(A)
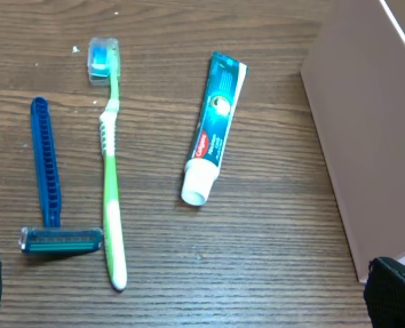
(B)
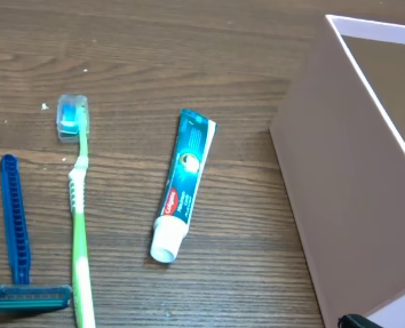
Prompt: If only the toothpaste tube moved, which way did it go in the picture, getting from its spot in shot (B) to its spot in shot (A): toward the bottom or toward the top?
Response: toward the top

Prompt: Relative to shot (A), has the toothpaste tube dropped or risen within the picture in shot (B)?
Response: dropped

